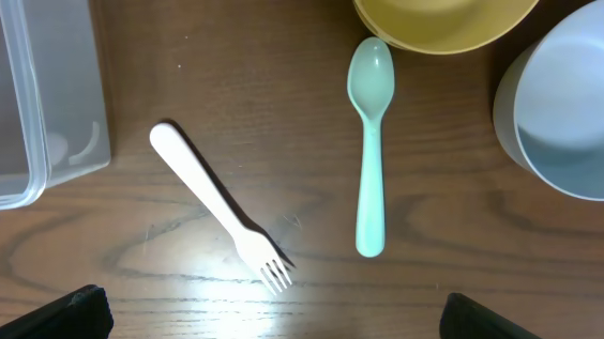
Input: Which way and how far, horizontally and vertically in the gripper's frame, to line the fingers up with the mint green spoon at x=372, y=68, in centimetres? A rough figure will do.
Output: right: 7 cm, then up: 5 cm
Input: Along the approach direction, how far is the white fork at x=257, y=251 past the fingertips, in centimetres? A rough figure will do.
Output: 16 cm
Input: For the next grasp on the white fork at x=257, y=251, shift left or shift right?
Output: left
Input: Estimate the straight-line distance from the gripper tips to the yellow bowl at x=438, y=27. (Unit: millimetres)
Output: 235 mm
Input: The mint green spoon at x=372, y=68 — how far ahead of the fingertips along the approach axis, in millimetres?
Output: 185 mm
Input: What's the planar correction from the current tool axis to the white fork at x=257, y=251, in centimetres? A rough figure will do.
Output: left: 1 cm, then down: 9 cm
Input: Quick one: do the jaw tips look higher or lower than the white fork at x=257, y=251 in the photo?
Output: lower
